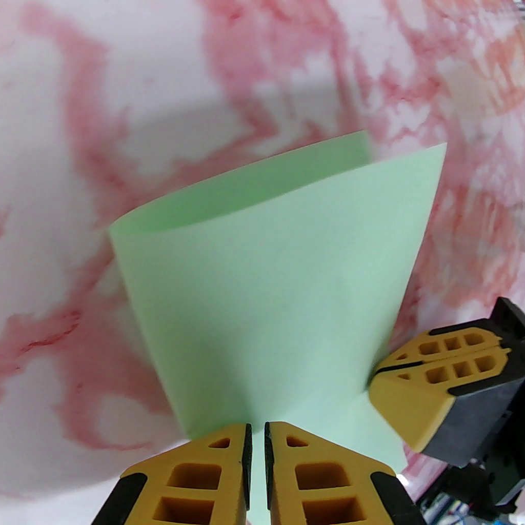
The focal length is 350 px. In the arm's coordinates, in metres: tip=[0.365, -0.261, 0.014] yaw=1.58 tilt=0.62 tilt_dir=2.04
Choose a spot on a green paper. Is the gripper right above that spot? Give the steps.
Green paper: pixel (266, 276)
Where the gripper would land: (231, 418)
Error right in the image ≈ 0.011 m
Error up in the image ≈ 0.042 m
Image right, in the arm's axes = (cos(yaw), sin(yaw)) = (cos(1.58), sin(1.58)) = (-0.009, 1.000)
Image up, in the arm's axes = (-sin(yaw), cos(yaw)) = (-1.000, -0.009)
Move = error right · image right + error up · image up = 0.011 · (-0.009, 1.000) + 0.042 · (-1.000, -0.009) = (-0.042, 0.011) m
Goal = tip + move = (0.365, -0.261) + (-0.042, 0.011) = (0.323, -0.250) m
Length of the move = √((-0.042)² + 0.011²) = 0.043 m
Lined up (within 0.02 m)? 0.043 ≥ 0.02, so no
